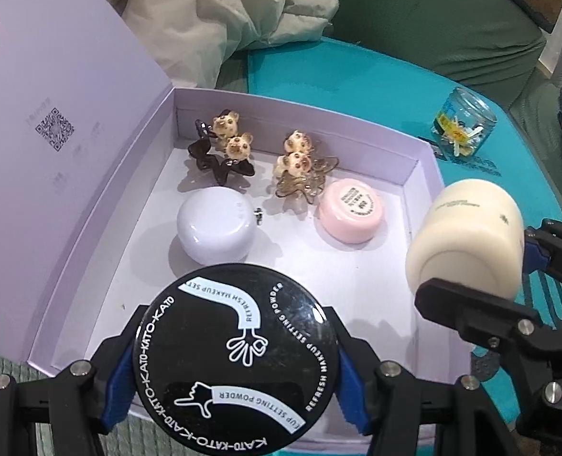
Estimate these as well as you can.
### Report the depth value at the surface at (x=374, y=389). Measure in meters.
about 0.073 m

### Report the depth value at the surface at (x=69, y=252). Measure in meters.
about 0.117 m

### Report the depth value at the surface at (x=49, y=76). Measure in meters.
about 0.103 m

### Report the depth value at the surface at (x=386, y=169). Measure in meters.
about 0.246 m

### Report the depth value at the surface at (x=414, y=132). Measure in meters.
about 0.353 m

